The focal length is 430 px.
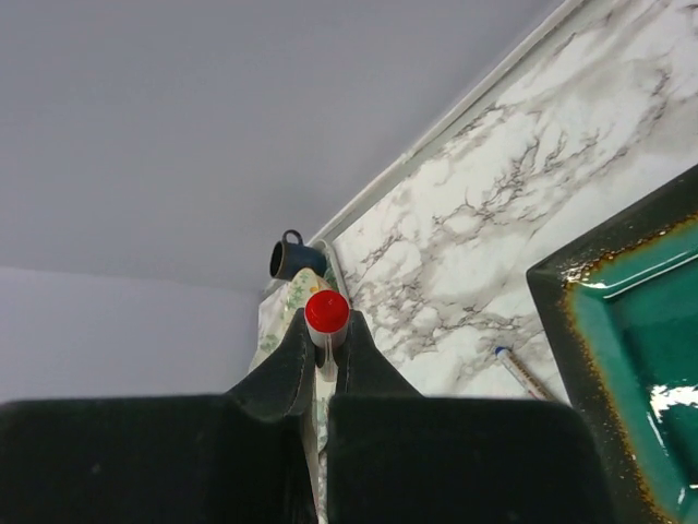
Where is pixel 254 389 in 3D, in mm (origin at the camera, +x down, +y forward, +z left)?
(24, 82, 19)

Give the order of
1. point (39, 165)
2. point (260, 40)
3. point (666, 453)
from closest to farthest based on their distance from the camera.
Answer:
point (666, 453)
point (260, 40)
point (39, 165)

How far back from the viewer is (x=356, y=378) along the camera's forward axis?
8.8cm

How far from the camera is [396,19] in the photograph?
1.305 ft

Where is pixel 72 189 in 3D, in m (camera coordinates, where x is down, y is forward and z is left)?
(-0.107, 0.608, 0.401)

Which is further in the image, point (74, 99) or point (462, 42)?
point (74, 99)

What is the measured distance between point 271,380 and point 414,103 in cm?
47.5

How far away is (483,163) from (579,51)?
0.125 m

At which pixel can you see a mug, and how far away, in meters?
[292, 261], 0.684 meters

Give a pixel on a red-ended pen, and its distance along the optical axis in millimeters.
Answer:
(325, 312), 116 millimeters

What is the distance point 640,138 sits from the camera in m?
0.302

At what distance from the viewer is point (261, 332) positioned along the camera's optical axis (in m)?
1.005

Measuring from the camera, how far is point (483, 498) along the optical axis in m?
0.030

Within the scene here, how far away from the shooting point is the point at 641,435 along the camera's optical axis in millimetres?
260

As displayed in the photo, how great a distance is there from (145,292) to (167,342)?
0.124 meters

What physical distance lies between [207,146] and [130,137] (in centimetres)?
9.1

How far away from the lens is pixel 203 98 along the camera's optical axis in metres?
0.472

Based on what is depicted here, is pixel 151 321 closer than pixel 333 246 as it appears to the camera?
No

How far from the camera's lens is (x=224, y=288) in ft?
3.363
